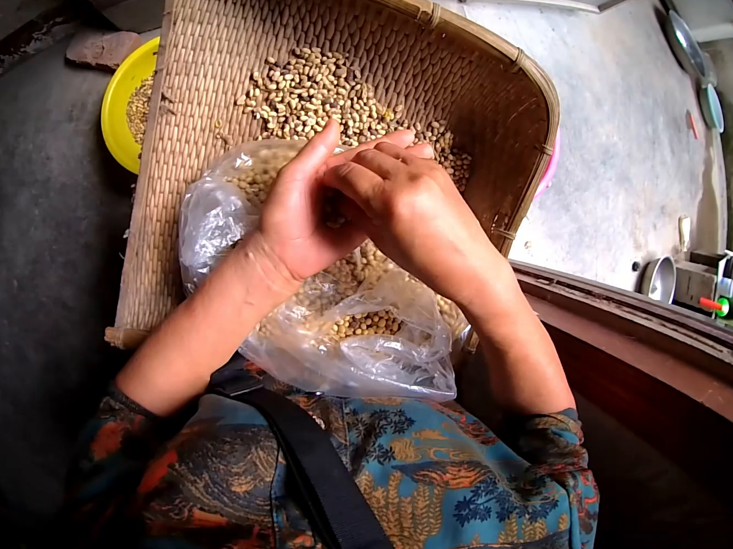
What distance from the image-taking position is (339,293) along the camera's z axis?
12.86 inches

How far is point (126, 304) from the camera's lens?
30.8 centimetres

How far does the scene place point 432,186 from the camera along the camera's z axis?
0.20m

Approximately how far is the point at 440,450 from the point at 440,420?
0.107 feet

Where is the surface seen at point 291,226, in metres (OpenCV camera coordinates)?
(-0.054, -0.035, 0.240)

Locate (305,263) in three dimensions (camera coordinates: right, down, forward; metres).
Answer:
(-0.046, -0.008, 0.255)

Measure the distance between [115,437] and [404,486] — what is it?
22.0cm

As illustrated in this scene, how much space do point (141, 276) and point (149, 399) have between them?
154 mm

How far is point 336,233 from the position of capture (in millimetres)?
264

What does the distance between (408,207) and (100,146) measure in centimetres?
91.1

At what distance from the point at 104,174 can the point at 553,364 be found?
3.360 feet

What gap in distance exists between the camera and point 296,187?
23.5 cm

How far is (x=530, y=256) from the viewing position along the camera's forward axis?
1.07 meters

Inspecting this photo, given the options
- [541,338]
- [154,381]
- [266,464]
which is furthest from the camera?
[541,338]

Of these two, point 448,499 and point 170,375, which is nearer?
point 448,499

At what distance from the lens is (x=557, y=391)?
0.891ft

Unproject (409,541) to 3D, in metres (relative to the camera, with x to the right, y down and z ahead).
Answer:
(0.032, 0.156, 0.153)

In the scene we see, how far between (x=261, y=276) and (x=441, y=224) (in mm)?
136

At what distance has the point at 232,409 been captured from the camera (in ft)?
0.67

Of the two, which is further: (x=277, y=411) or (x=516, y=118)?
(x=516, y=118)

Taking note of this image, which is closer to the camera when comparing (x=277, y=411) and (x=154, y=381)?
(x=277, y=411)

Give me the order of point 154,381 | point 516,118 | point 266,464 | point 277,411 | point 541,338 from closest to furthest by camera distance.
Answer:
1. point 266,464
2. point 277,411
3. point 154,381
4. point 541,338
5. point 516,118

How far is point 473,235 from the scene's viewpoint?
0.734ft
